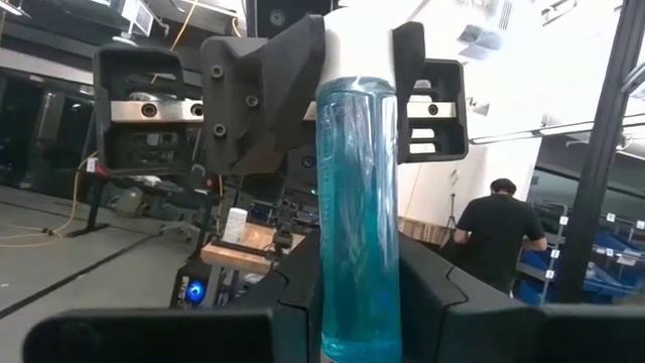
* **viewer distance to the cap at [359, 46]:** 9 cm
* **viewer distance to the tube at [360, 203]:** 8 cm
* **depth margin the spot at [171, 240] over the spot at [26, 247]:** 117 cm
